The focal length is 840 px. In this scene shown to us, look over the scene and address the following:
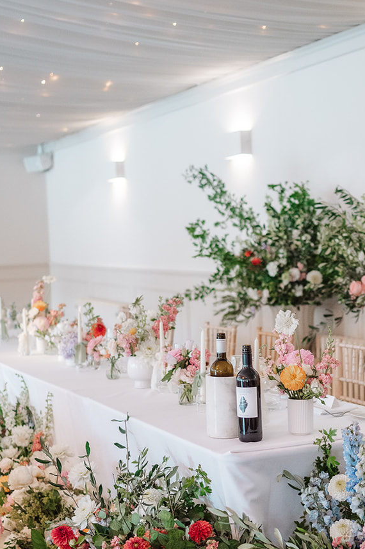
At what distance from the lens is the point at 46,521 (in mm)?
3530

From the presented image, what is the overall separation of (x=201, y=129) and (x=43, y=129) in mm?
2737

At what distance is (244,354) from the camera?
2603 millimetres

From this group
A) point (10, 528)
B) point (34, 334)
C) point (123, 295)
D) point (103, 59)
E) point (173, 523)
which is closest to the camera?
point (173, 523)

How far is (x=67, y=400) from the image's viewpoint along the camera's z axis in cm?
381

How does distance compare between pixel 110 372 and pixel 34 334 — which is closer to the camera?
pixel 110 372

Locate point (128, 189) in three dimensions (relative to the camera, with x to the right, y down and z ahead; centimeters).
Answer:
(-56, -87, 883)

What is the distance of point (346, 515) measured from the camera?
2357 mm

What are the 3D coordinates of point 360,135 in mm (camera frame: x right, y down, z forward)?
(1161, -904, 5514)

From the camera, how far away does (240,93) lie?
684 centimetres

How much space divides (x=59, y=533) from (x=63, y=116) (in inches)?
255

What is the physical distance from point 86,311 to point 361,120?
7.48 ft

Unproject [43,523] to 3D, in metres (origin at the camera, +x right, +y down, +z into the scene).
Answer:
(-0.60, 1.07, 3.54)

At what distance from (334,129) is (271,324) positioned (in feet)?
4.95

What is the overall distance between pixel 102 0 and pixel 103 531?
10.1 ft

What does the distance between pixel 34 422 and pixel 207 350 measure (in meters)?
1.02

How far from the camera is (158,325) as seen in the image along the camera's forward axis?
3936 millimetres

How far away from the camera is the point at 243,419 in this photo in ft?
8.70

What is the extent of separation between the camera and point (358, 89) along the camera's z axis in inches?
218

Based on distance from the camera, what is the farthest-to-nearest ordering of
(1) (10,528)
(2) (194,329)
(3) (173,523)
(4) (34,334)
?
1. (2) (194,329)
2. (4) (34,334)
3. (1) (10,528)
4. (3) (173,523)

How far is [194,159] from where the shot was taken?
756 cm

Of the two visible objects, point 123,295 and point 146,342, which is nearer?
point 146,342

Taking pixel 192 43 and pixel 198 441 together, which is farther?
pixel 192 43
